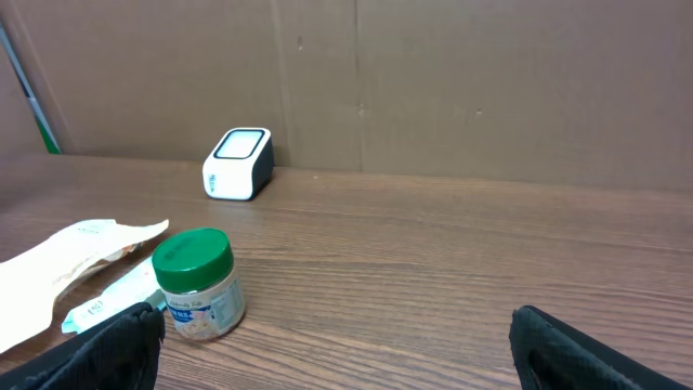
**Question:** In the real world, how long is the jar?
**Answer:** 10.0 cm

**Question:** Would the white barcode scanner make it through a 16 cm-wide passage? Return a boolean.
**Answer:** true

**Question:** The jar or the pale green packet at (133, 288), which one's closer?
**Answer:** the jar

